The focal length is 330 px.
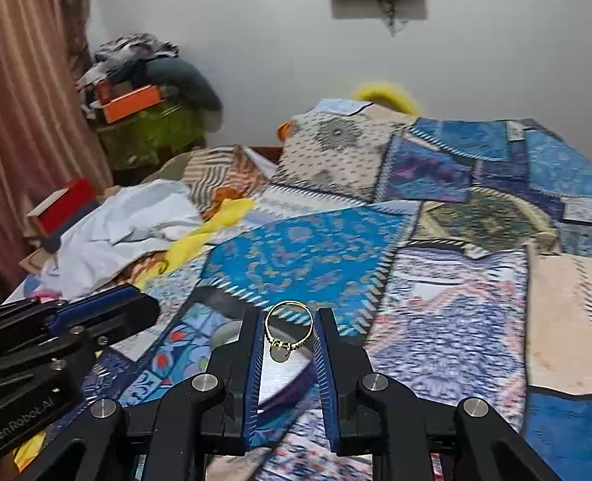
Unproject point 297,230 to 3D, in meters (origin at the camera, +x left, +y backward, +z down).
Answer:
(-0.002, -0.449, -0.014)

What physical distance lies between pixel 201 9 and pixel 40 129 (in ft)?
3.51

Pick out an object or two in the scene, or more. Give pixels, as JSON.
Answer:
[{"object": "gold ring", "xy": [289, 326]}]

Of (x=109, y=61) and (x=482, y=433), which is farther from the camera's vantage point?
(x=109, y=61)

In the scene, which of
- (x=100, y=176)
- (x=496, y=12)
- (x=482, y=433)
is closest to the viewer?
(x=482, y=433)

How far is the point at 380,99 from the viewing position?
139.0 centimetres

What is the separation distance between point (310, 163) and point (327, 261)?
0.33 metres

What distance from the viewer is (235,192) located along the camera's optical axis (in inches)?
40.50

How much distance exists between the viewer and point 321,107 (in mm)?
775

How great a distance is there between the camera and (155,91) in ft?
4.46

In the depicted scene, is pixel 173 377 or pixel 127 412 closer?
pixel 127 412

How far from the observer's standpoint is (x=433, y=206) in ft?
1.62

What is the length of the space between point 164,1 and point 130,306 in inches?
76.85

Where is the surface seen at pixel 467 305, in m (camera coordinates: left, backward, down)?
(-0.156, -0.267, 0.058)

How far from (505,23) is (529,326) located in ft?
4.43

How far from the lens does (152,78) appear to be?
136.4cm

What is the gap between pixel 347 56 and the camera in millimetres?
1318

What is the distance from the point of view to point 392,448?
5.6cm
